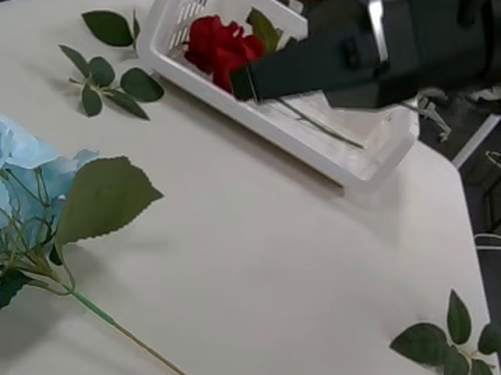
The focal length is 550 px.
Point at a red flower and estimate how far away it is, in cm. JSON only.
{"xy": [212, 46], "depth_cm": 76.2}
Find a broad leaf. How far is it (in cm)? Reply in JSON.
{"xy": [98, 198], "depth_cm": 36.6}
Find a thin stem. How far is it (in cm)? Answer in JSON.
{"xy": [84, 300], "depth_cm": 39.2}
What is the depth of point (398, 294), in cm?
62.1
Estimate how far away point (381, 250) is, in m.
0.68
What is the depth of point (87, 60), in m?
0.68
